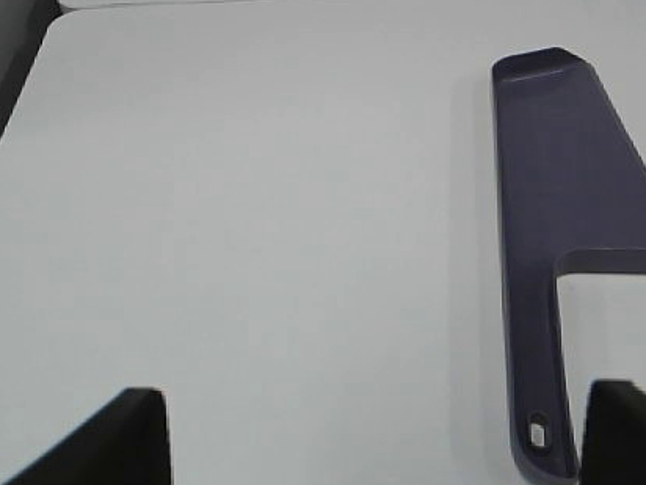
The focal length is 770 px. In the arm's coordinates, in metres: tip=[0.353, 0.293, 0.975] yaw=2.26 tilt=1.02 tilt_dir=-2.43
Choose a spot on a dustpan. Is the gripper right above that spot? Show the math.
Dustpan: at (563, 193)
Going straight down, the gripper lands: below the image
Offset right in the image ≈ 0.112 m
Offset up in the image ≈ 0.259 m
Image right, in the arm's axes = (cos(yaw), sin(yaw)) = (cos(2.26), sin(2.26)) = (-0.636, 0.772)
Image up, in the arm's axes = (-sin(yaw), cos(yaw)) = (-0.772, -0.636)
Move = offset right × image right + offset up × image up = 0.112 × (-0.636, 0.772) + 0.259 × (-0.772, -0.636) = (-0.271, -0.078) m
Target = tip + move = (0.353, 0.293) + (-0.271, -0.078) = (0.082, 0.215) m
Length of the move = √((-0.271)² + (-0.078)²) = 0.282 m
Lined up (within 0.02 m)? 0.282 ≥ 0.02, so no
